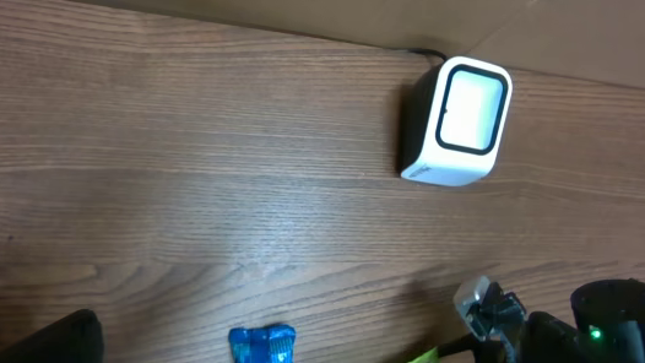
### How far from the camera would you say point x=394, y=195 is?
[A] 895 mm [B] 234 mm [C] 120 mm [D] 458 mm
[D]

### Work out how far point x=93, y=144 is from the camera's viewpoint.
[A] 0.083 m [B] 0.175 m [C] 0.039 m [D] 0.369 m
[D]

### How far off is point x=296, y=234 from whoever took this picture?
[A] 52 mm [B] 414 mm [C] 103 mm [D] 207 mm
[B]

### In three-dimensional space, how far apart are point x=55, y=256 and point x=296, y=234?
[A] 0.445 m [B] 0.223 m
[B]

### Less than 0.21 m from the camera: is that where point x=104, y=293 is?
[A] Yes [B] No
[B]

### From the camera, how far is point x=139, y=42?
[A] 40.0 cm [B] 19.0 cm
[A]

